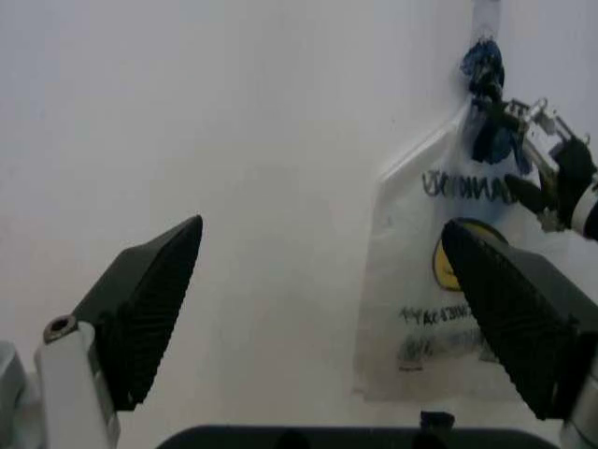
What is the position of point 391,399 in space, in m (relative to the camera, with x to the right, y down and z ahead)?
(0.154, 0.210, 0.493)

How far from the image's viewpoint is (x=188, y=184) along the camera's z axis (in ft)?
1.295

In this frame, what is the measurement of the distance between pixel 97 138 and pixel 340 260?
33.7 centimetres

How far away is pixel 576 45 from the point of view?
0.452 metres

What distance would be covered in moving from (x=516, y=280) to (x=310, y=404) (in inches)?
17.05

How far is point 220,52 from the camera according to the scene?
1.236ft

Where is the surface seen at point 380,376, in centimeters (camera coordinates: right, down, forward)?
(13.2, 17.7, 47.9)

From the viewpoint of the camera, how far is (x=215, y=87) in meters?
0.382

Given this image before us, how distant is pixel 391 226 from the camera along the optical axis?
1.443 feet

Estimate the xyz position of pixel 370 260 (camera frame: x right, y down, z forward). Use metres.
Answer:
(0.108, 0.037, 0.447)

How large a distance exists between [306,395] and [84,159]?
1.276 feet

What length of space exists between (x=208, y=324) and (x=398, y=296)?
0.279 metres

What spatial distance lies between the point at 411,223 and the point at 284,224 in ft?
0.603

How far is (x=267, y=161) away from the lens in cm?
40.6

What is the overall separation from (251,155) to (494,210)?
363mm

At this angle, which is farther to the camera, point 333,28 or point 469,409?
point 469,409

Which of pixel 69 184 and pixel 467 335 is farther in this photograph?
pixel 467 335

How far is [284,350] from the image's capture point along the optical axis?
1.478 feet

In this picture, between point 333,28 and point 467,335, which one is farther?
point 467,335

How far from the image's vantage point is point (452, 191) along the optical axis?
0.444 metres

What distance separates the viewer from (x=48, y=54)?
0.349 m
